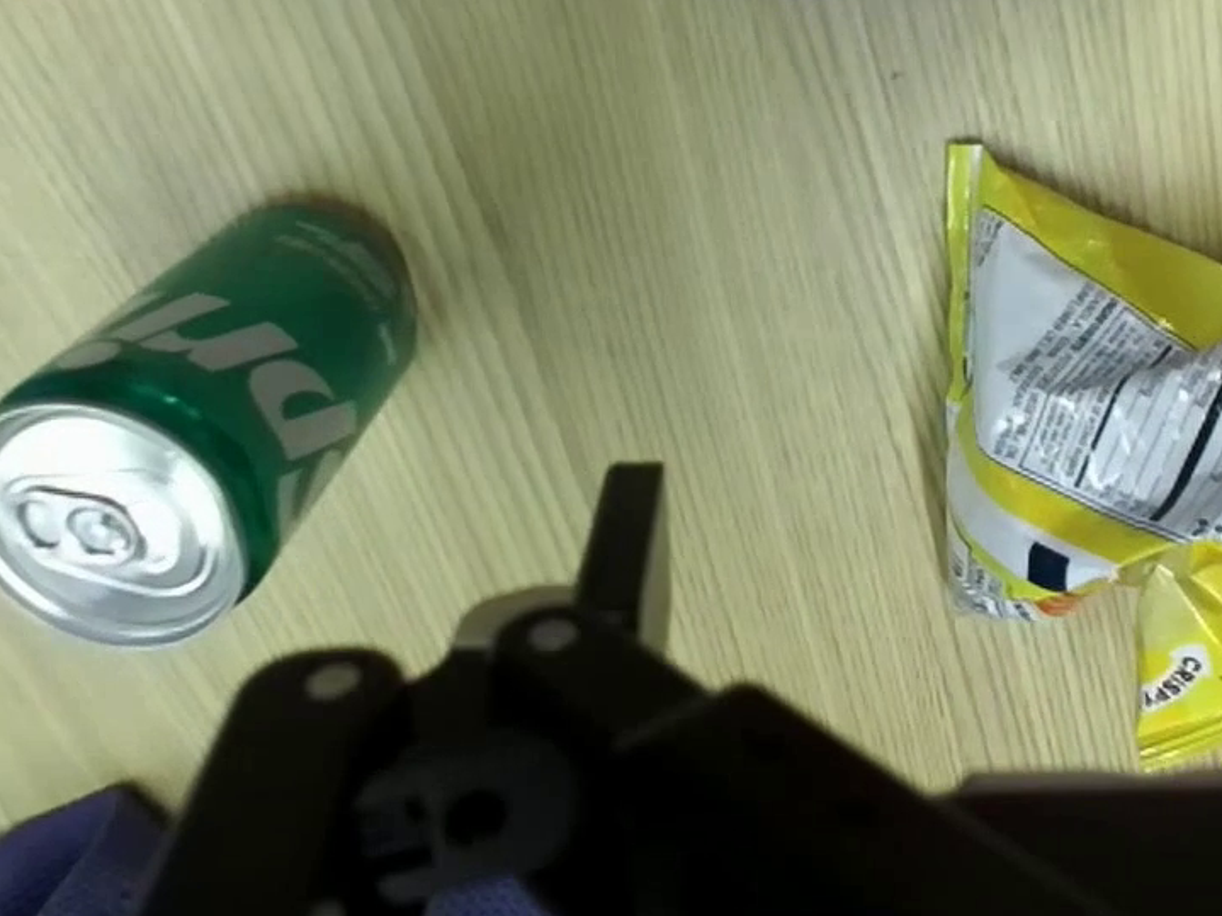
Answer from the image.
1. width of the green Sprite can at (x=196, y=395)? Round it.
about 2 in
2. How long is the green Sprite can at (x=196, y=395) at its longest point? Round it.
about 4 in
